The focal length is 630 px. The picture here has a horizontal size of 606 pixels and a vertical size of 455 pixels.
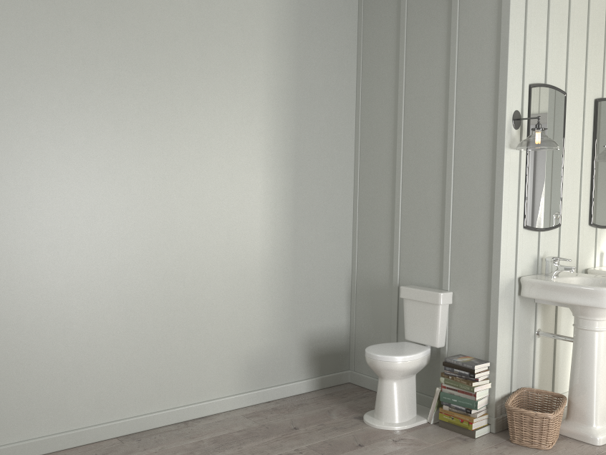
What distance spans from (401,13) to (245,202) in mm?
1616

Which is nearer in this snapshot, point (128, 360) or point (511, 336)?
point (128, 360)

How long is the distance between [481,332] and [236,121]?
1923mm

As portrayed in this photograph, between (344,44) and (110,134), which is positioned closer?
(110,134)

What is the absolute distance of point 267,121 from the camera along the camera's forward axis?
4.01 meters

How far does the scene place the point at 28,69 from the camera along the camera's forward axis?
303cm

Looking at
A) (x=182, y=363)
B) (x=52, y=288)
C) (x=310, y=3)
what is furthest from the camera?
(x=310, y=3)

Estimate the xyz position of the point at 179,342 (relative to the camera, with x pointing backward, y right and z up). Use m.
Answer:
(-3.68, -0.73, -0.68)

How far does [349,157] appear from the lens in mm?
4508

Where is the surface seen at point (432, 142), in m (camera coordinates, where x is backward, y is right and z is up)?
(-4.03, 0.81, 0.53)

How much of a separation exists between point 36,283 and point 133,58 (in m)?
1.30

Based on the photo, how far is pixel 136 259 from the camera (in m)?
3.47

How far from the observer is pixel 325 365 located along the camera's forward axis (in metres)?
4.46

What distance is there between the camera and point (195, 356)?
3759 mm

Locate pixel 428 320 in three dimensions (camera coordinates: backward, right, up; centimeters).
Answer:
(-394, 77, -57)

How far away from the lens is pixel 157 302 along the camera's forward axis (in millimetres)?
3568

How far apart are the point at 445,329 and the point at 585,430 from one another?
3.04 feet

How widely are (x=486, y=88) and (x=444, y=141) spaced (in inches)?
15.9

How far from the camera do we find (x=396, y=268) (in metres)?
4.26

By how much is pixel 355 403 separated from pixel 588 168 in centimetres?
218

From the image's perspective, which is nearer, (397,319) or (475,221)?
(475,221)

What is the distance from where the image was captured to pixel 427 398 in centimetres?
408

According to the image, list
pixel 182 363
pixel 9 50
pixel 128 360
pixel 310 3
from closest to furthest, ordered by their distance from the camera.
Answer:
pixel 9 50, pixel 128 360, pixel 182 363, pixel 310 3
